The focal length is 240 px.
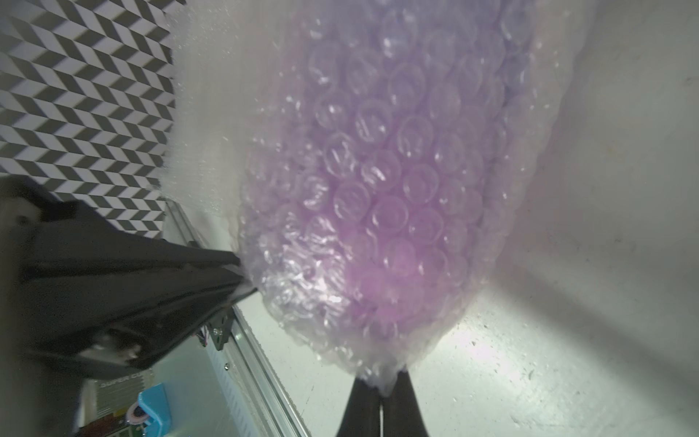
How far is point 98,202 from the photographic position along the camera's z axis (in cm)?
48.4

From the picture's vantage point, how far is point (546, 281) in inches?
4.63

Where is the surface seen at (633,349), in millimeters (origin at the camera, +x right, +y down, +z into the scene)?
(113, 48, 100)

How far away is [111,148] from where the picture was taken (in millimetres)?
465

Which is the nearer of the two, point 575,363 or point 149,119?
point 575,363

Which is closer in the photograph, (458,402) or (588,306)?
(588,306)

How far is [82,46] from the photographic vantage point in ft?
1.322

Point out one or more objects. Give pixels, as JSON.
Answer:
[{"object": "bubble wrap", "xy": [397, 189]}]

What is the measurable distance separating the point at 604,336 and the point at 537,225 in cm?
5.1

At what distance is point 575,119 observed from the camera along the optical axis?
0.353ft

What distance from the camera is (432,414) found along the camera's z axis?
15.2 cm

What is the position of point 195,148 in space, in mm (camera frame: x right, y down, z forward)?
(-271, -118, 401)

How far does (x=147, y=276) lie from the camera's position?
0.106m

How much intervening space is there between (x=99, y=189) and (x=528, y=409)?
70.7 centimetres

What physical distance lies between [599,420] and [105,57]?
2.360 feet

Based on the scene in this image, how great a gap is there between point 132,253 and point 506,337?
0.598ft

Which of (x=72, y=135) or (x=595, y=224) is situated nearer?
(x=595, y=224)

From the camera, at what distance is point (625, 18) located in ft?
0.320
